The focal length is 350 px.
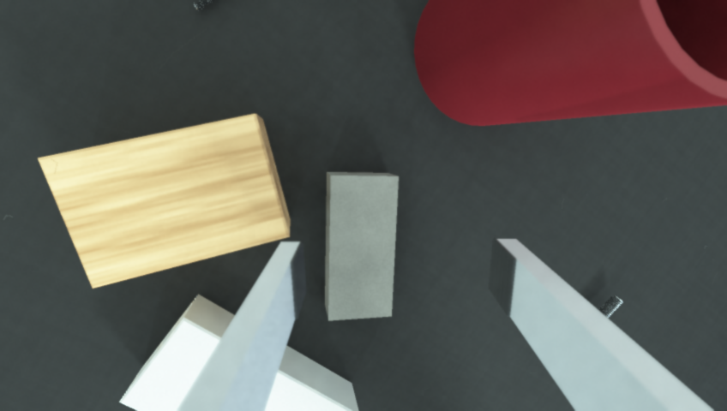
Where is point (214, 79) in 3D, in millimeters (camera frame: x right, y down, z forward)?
(-60, -51, 140)

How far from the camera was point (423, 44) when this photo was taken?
143 mm

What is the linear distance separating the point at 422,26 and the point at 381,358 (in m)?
0.157

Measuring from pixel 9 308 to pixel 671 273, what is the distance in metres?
0.332

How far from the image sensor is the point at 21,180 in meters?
0.133

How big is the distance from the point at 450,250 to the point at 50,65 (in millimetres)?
182

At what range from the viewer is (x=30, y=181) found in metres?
0.134

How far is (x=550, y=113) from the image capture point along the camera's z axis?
0.108 m

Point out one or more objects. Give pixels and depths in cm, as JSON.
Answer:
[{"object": "box", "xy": [195, 348], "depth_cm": 13.5}, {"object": "block", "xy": [360, 244], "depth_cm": 14.7}]

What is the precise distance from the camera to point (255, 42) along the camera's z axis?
0.461ft

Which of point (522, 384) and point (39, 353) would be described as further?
point (522, 384)

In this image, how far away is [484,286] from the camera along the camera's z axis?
18.2 cm

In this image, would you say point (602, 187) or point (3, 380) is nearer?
point (3, 380)

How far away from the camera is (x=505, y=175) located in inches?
6.82

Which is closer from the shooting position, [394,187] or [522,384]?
[394,187]

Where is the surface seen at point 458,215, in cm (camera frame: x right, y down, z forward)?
(4.7, 0.5, 17.2)

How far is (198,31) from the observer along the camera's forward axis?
0.136 m

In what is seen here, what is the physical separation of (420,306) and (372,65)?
4.66 inches
